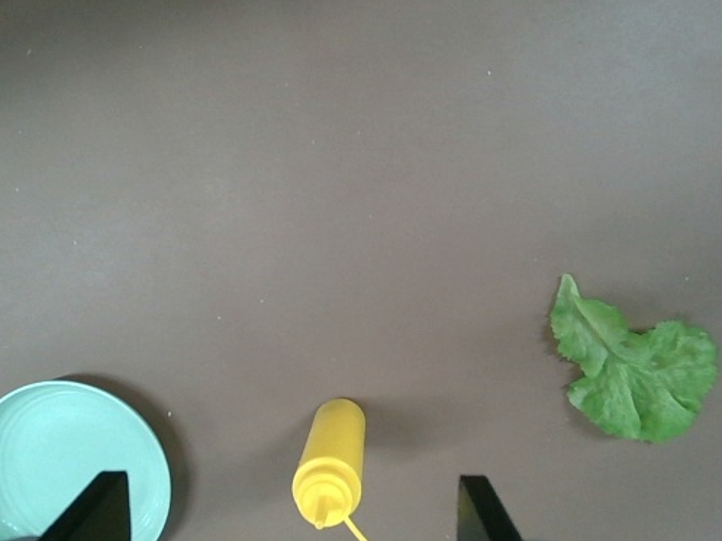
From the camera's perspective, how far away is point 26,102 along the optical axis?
1.623 ft

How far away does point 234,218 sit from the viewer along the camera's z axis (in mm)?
499

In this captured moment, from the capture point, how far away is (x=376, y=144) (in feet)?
1.601

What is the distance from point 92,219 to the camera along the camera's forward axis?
50.3 cm

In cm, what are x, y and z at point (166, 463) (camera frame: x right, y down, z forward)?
(-18.0, 17.8, 50.3)

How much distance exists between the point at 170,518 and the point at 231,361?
0.172 m

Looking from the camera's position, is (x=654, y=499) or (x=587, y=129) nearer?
(x=587, y=129)

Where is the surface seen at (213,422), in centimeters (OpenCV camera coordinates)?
(-13.9, 14.3, 51.9)

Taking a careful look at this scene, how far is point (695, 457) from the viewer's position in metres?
0.508

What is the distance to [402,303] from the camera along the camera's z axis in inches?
19.75

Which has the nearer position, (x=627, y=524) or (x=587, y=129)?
(x=587, y=129)

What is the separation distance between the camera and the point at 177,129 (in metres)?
0.492

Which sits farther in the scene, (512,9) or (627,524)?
(627,524)

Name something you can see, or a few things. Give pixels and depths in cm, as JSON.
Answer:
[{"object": "lettuce", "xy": [637, 369], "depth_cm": 49.4}]

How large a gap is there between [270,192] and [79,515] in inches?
15.55

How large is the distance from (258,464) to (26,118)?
384 millimetres

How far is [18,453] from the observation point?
0.519m

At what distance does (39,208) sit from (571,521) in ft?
1.871
